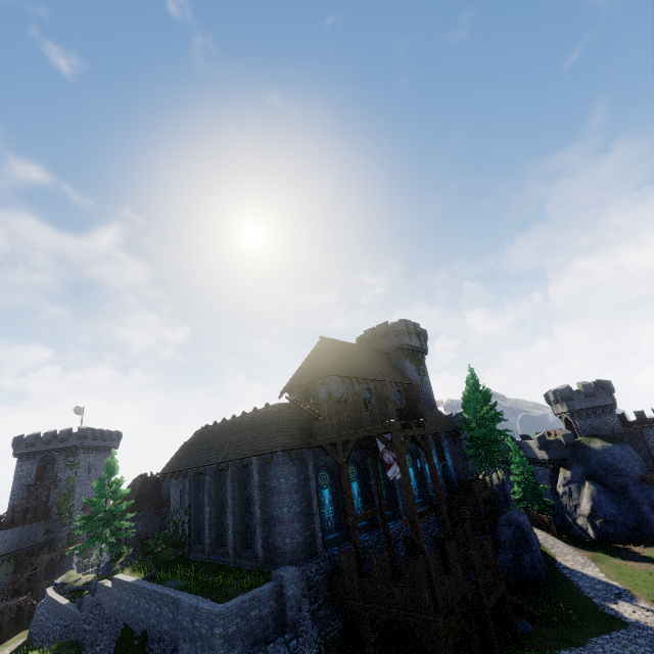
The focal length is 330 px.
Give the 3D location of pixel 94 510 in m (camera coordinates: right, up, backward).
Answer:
(-18.97, -14.97, -26.69)

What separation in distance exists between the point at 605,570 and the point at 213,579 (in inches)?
1369

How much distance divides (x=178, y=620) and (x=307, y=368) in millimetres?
20801

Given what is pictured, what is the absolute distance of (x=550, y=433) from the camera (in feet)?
180

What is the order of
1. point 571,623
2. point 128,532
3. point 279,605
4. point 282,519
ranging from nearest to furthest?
point 279,605 < point 282,519 < point 571,623 < point 128,532

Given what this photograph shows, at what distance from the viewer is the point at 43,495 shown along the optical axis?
5119 cm

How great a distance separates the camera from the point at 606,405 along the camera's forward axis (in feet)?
147

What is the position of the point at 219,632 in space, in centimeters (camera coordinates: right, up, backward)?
(-439, -1243, -1333)

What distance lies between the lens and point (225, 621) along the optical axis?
44.6 ft

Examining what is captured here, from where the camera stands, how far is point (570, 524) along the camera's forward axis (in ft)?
132

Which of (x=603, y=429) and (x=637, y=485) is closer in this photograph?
(x=637, y=485)

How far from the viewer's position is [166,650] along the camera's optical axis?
15516mm

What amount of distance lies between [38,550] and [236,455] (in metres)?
48.6

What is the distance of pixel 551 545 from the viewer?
1389 inches

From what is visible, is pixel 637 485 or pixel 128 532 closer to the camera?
pixel 128 532

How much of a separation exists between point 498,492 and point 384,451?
24530mm

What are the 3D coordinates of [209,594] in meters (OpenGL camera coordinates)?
(-5.64, -12.89, -15.77)

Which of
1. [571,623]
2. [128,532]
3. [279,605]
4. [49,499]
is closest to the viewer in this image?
[279,605]

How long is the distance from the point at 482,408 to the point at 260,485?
30.5 meters

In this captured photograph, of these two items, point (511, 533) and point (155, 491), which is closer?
point (511, 533)

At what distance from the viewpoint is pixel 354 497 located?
22.7 meters

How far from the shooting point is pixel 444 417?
126 feet

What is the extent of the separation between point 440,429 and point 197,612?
27025mm
